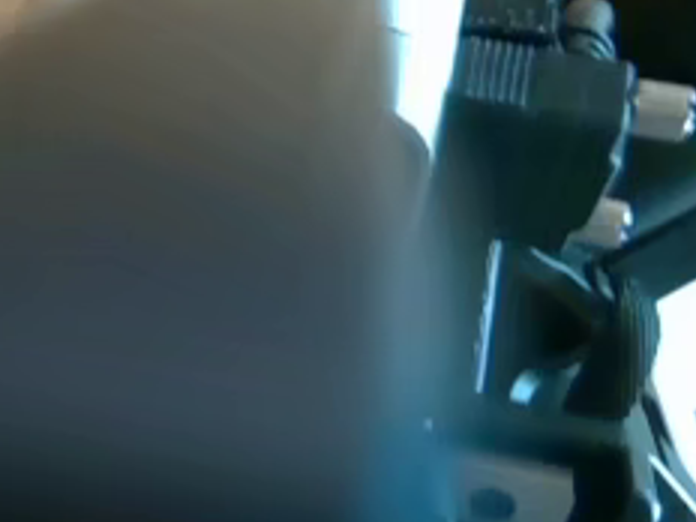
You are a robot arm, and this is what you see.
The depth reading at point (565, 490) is 147 millimetres.
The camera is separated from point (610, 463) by 149 millimetres.
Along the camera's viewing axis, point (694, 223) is 201 millimetres out.
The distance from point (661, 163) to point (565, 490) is 65 millimetres.
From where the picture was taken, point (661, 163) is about 184 millimetres away.
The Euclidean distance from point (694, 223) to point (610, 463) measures 69 millimetres.
